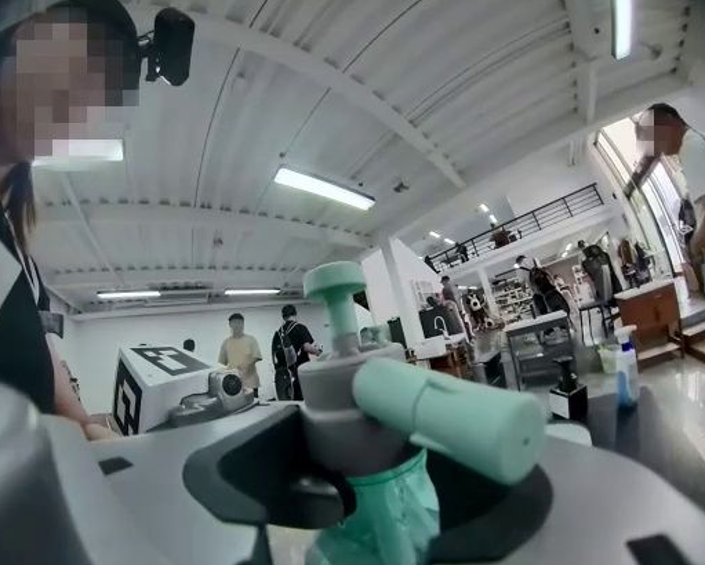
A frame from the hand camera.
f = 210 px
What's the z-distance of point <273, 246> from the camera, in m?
~3.481 m.
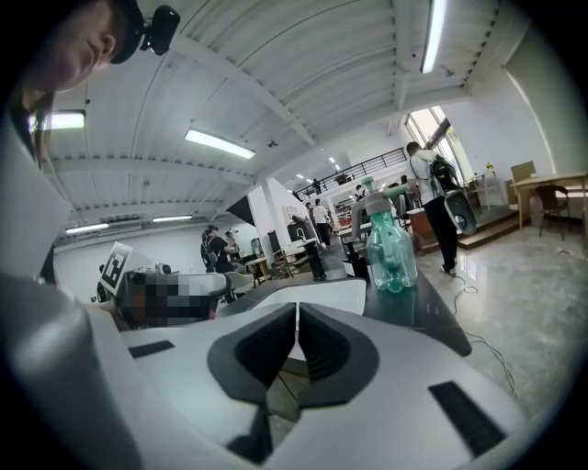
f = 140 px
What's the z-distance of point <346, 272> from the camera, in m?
~0.558 m.
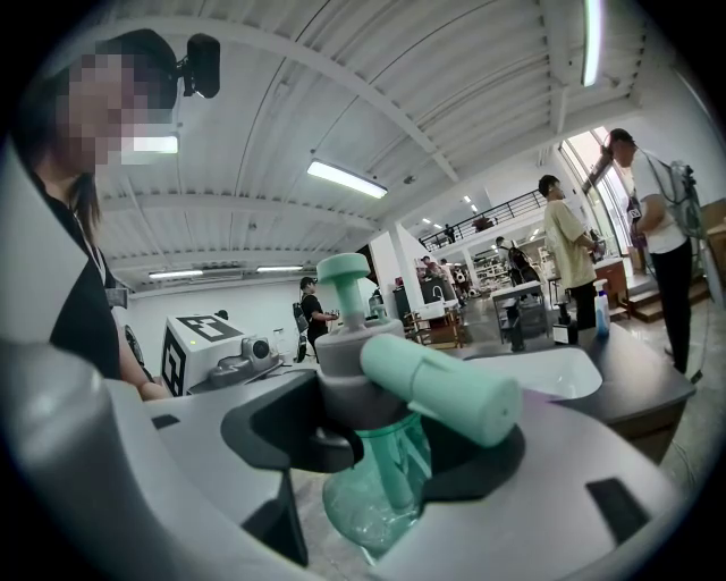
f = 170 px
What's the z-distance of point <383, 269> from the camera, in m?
~4.262 m.
